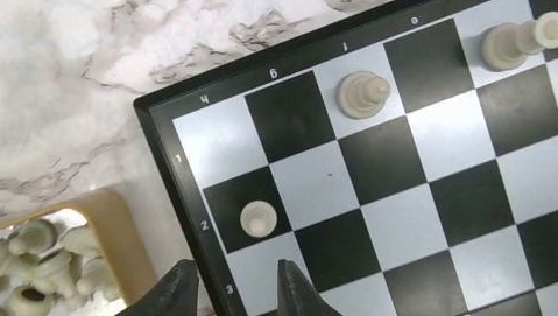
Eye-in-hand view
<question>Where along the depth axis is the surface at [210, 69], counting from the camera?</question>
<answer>~22.3 centimeters</answer>
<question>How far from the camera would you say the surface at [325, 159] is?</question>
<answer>~22.4 centimeters</answer>
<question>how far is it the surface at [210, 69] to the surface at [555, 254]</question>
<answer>~17.6 centimeters</answer>
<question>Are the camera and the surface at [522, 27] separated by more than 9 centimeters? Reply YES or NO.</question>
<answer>YES</answer>
